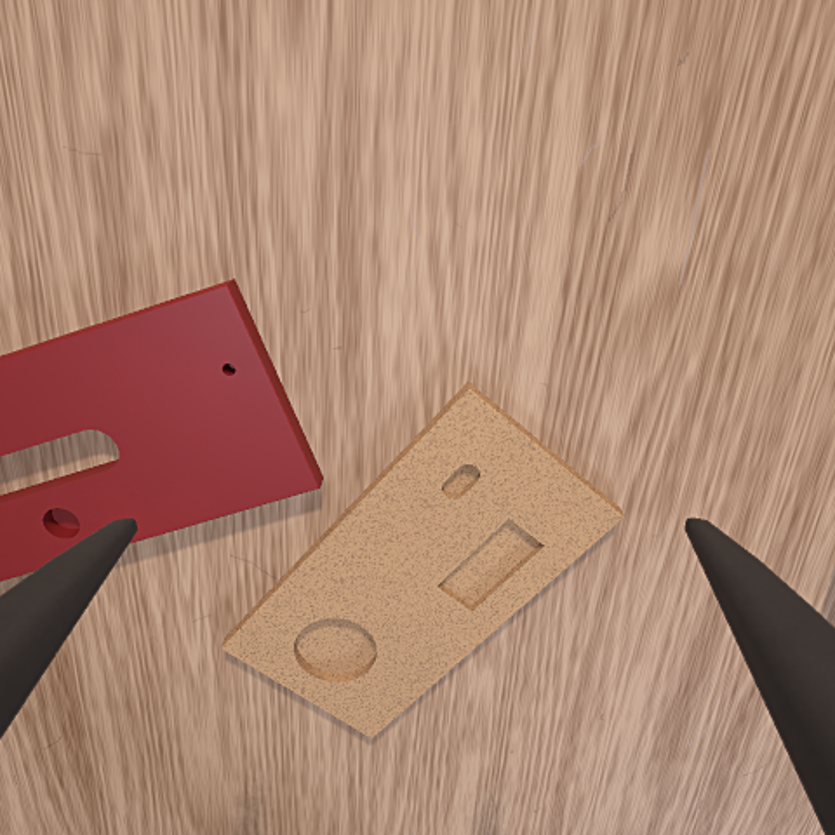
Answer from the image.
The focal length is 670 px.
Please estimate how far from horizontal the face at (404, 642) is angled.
around 0 degrees

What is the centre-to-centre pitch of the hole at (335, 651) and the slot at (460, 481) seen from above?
around 0.105 m

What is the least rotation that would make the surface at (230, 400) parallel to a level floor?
around 0 degrees

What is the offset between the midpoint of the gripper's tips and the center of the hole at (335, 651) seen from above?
around 0.158 m

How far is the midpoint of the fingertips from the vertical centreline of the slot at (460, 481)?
around 0.066 m

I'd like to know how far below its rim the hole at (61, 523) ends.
around 0.007 m

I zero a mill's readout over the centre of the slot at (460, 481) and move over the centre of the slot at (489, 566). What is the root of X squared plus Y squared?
around 0.044 m

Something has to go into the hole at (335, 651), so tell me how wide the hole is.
around 0.038 m

